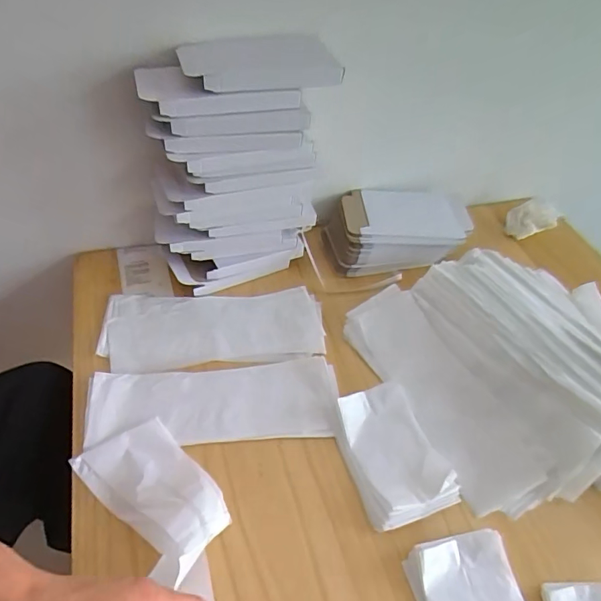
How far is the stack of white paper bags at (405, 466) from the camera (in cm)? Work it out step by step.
Edge pixels: (367, 389), (422, 518)
Physical span ≈ 14.1 cm
Span in pixels = √((422 - 367)² + (518 - 389)²) = 140 px
Focal length ≈ 470 px
Depth = focal length × physical span / span in pixels = 470 × 14.1 / 140 = 47.3 cm
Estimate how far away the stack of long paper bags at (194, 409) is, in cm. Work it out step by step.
Edge pixels: (85, 412), (333, 396)
Physical span ≈ 26.4 cm
Span in pixels = √((333 - 85)² + (412 - 396)²) = 249 px
Depth = focal length × physical span / span in pixels = 470 × 26.4 / 249 = 49.8 cm
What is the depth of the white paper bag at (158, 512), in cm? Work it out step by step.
Edge pixels: (100, 442), (213, 600)
Physical span ≈ 17.6 cm
Span in pixels = √((213 - 100)² + (600 - 442)²) = 194 px
Depth = focal length × physical span / span in pixels = 470 × 17.6 / 194 = 42.6 cm
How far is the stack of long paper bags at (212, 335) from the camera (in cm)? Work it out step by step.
Edge pixels: (101, 335), (323, 325)
Physical span ≈ 27.1 cm
Span in pixels = √((323 - 101)² + (335 - 325)²) = 222 px
Depth = focal length × physical span / span in pixels = 470 × 27.1 / 222 = 57.4 cm
